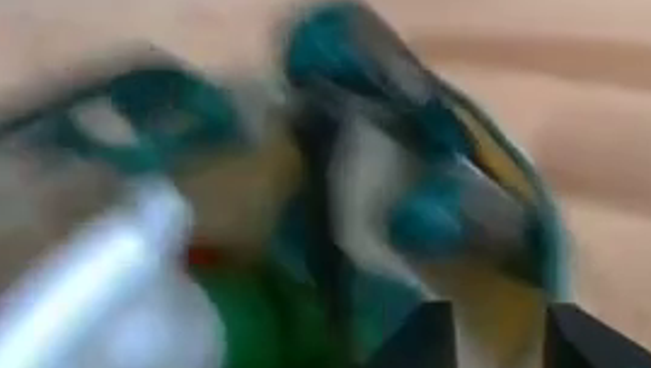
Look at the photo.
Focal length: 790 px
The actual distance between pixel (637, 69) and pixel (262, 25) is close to 6.5 in.
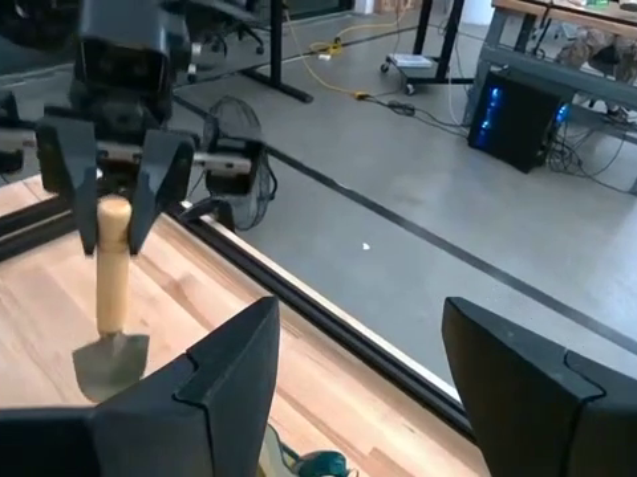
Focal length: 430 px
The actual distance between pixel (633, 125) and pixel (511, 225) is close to 48.3 in.
